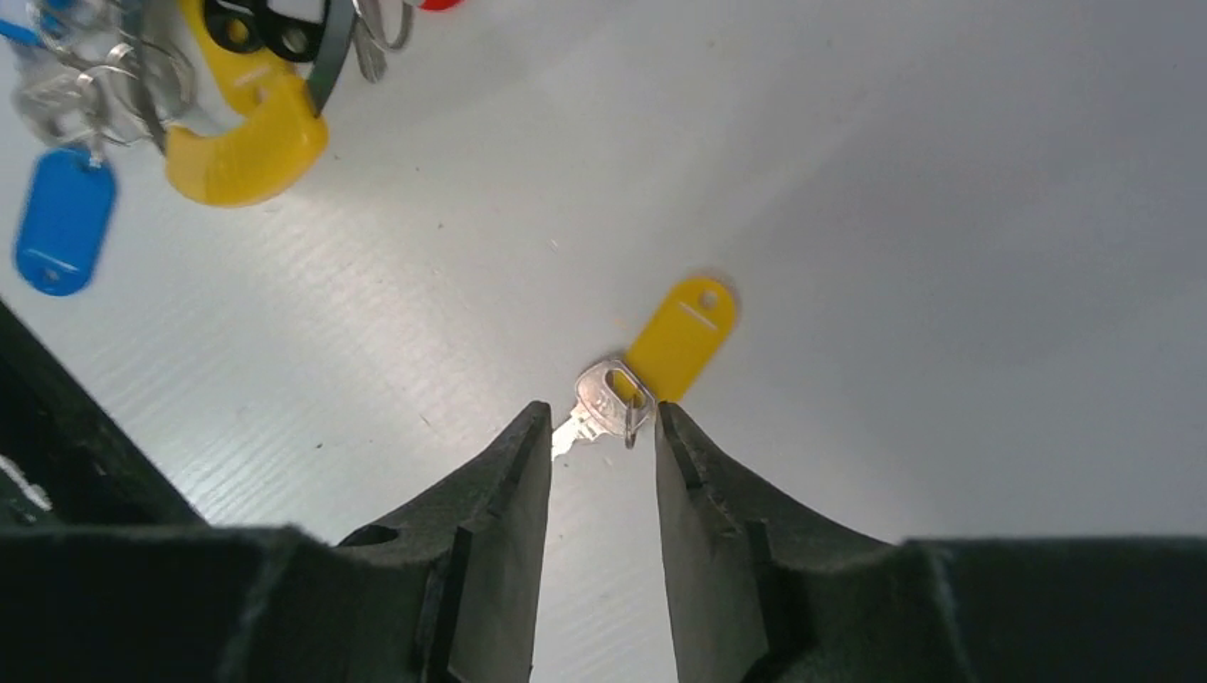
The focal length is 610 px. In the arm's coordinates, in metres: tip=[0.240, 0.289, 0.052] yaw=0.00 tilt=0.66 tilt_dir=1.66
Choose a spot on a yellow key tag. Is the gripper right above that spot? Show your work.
Yellow key tag: at (685, 333)
Where the gripper would land: (612, 359)
Error right in the picture ≈ 0.023 m
Error up in the picture ≈ 0.009 m
Picture right, in the arm's axes = (cos(yaw), sin(yaw)) = (cos(0.00), sin(0.00)) = (1.000, 0.000)
Picture up, in the arm's axes = (-sin(yaw), cos(yaw)) = (0.000, 1.000)
Move = error right · picture right + error up · picture up = 0.023 · (1.000, 0.000) + 0.009 · (0.000, 1.000) = (0.023, 0.009) m
Target = tip + move = (0.240, 0.289) + (0.023, 0.009) = (0.263, 0.298) m
Distance to move = √(0.023² + 0.009²) = 0.025 m
Lined up (within 0.02 m)? 0.025 ≥ 0.02, so no
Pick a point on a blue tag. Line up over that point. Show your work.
Blue tag: at (73, 188)
Where the gripper would land: (612, 359)
Error right in the picture ≈ -0.171 m
Error up in the picture ≈ 0.054 m
Picture right, in the arm's axes = (cos(yaw), sin(yaw)) = (cos(0.00), sin(0.00)) = (1.000, 0.000)
Picture up, in the arm's axes = (-sin(yaw), cos(yaw)) = (0.000, 1.000)
Move = error right · picture right + error up · picture up = -0.171 · (1.000, 0.000) + 0.054 · (0.000, 1.000) = (-0.171, 0.054) m
Target = tip + move = (0.240, 0.289) + (-0.171, 0.054) = (0.069, 0.343) m
Distance to move = √((-0.171)² + 0.054²) = 0.179 m
Lined up before the move (within 0.02 m)? 0.179 ≥ 0.02, so no
